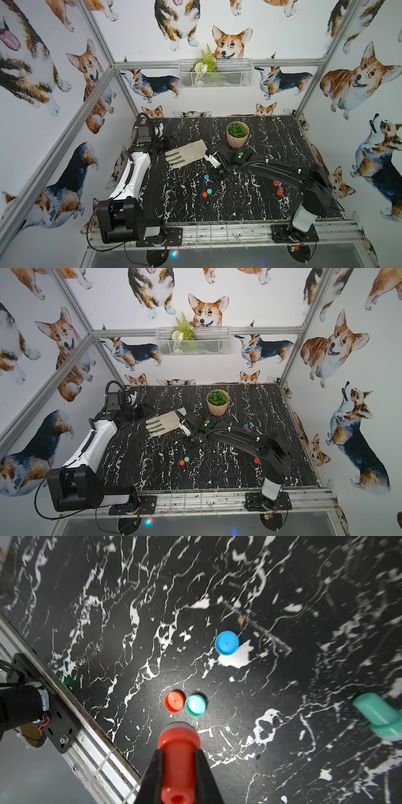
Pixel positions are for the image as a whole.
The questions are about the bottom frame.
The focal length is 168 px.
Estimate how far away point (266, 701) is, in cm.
19.1
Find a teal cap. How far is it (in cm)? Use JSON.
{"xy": [194, 705], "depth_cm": 21.5}
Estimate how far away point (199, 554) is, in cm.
20.6
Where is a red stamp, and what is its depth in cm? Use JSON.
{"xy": [177, 744], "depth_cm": 8.7}
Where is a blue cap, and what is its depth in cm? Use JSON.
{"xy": [227, 642], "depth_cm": 19.8}
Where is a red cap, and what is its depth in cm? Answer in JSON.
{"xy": [174, 701], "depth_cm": 22.6}
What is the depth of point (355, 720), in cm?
16.5
